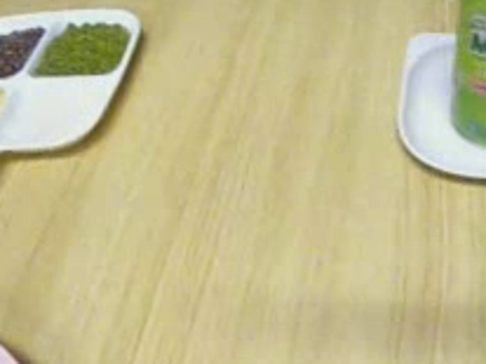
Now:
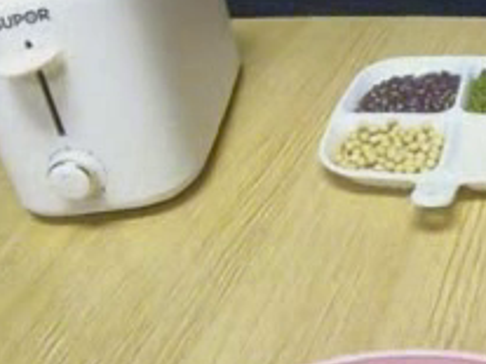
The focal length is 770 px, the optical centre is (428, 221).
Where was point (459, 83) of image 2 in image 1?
[40, 41]
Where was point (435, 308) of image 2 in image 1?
out of view
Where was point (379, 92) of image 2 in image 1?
out of view
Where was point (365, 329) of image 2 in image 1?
out of view
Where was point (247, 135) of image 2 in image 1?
out of view
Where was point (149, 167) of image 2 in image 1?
out of view
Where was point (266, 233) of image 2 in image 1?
out of view
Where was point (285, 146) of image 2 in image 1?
out of view
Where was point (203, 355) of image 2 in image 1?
out of view
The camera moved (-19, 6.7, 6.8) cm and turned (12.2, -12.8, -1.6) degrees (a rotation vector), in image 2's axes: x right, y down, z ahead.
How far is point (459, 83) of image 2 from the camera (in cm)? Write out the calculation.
In image 1: (40, 41)
Lens distortion: too large to triangulate
Depth: about 52.9 cm
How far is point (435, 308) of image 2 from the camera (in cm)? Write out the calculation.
In image 1: out of view, so can't triangulate
Depth: about 36.4 cm
